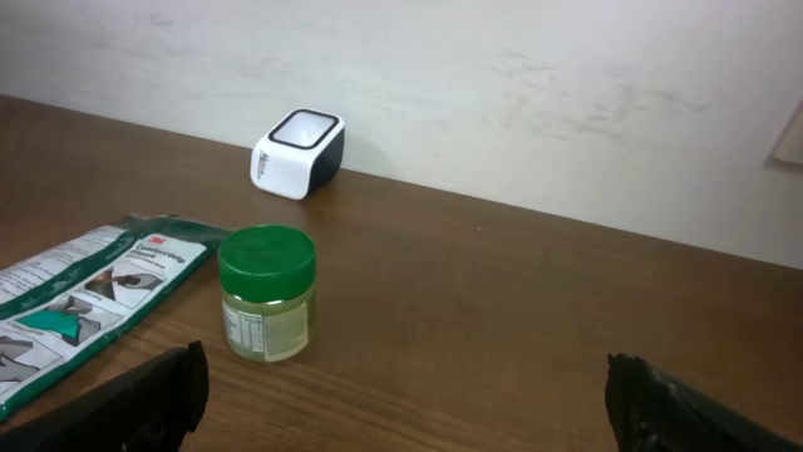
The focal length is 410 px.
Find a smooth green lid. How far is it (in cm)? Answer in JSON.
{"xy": [266, 255], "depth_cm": 27.7}
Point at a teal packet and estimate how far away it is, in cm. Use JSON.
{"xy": [79, 293], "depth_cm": 31.5}
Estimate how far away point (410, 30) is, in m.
0.54
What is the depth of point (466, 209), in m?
0.58
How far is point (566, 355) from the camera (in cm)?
35.1
